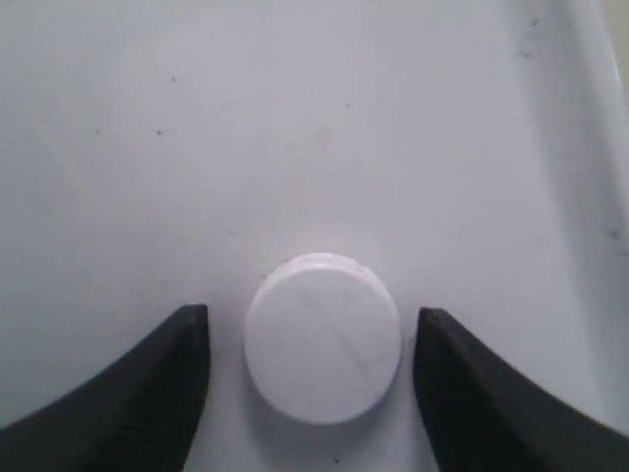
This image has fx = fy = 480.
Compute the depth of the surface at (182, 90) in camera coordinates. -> approx. 12.6 cm
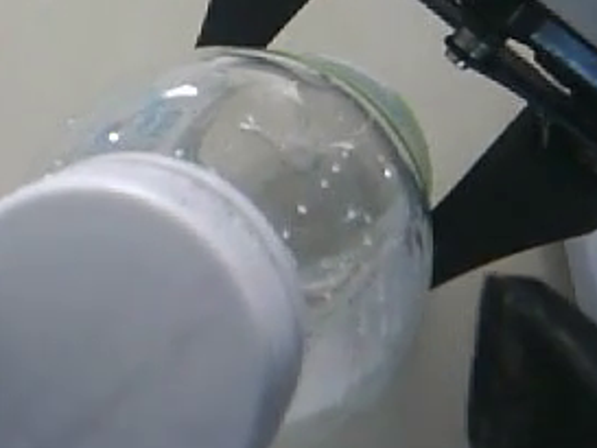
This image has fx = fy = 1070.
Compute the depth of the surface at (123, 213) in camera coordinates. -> approx. 10.6 cm
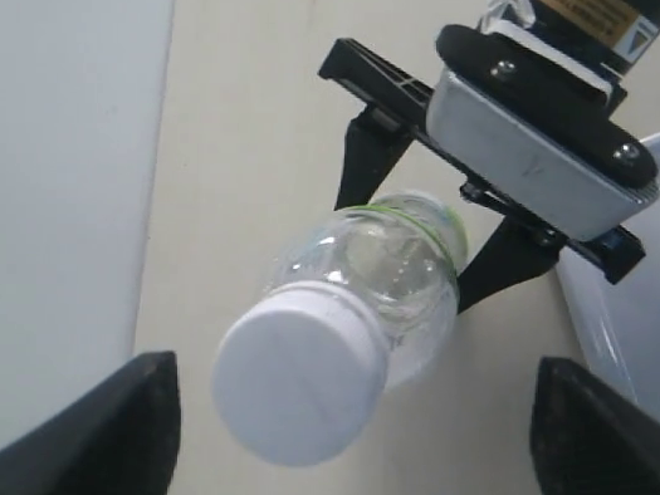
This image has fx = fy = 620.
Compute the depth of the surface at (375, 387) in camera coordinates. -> approx. 13.6 cm
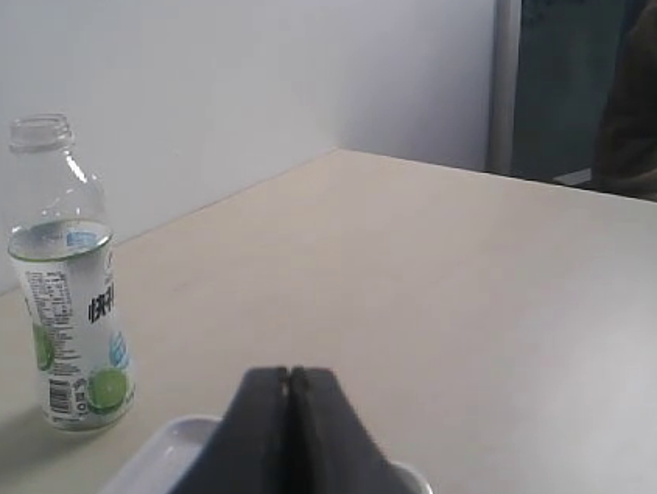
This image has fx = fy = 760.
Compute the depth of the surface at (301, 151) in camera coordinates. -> approx. 110.4 cm
